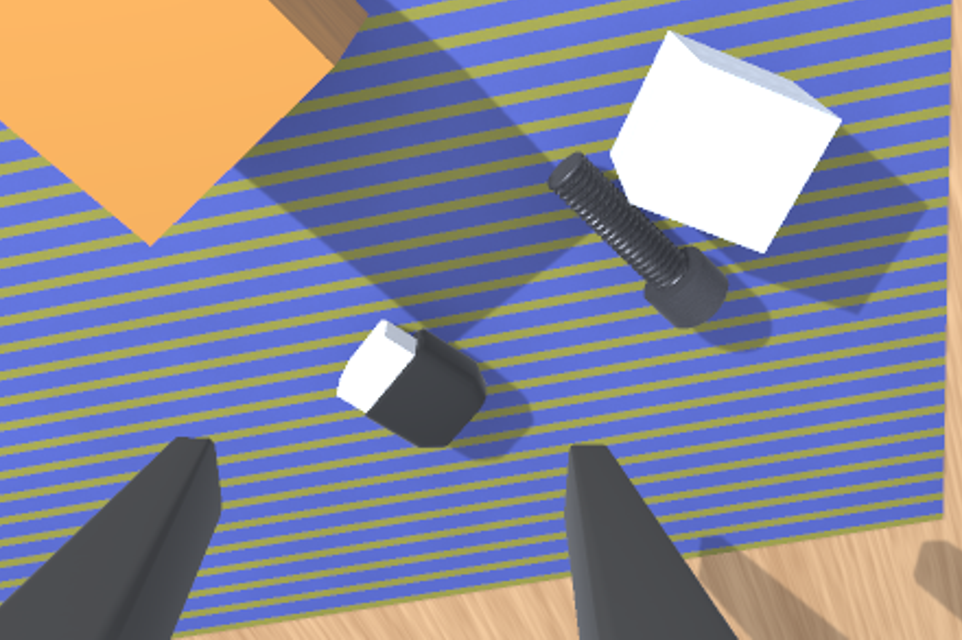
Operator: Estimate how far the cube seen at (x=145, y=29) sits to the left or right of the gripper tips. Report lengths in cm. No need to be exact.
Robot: left 5
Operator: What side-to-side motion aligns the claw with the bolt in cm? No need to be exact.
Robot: right 5
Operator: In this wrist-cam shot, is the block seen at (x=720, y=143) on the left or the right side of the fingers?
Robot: right
